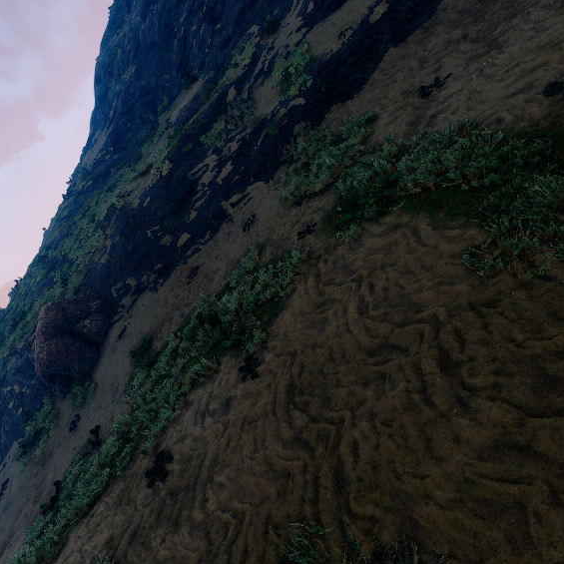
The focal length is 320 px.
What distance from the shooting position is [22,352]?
16891mm

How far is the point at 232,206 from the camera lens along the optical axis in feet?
36.9

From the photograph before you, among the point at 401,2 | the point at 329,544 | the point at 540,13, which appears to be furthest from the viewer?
the point at 401,2

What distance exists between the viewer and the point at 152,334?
10510 mm

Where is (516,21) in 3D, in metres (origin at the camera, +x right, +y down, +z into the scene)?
(4.06, -4.53, 5.66)

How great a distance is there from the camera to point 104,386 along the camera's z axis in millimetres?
11071

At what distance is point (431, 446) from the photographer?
2.57m

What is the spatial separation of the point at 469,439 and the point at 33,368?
19569mm

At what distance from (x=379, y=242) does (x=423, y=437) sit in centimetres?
275

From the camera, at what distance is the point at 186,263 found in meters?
11.7

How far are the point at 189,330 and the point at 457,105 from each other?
288 inches

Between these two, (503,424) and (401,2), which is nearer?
(503,424)

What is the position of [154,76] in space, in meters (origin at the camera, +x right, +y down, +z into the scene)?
(-9.23, -14.83, 22.49)

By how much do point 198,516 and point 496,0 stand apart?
34.8 ft

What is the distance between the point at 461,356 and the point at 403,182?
312 centimetres

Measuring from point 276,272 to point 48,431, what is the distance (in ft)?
42.1

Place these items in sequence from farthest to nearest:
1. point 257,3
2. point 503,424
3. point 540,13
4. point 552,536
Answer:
1. point 257,3
2. point 540,13
3. point 503,424
4. point 552,536

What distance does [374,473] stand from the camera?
2746 mm

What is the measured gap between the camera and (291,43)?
11914 millimetres

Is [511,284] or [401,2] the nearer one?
[511,284]

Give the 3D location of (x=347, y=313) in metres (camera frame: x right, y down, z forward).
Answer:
(0.86, 0.42, 4.25)

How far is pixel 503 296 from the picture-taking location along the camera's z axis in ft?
9.43
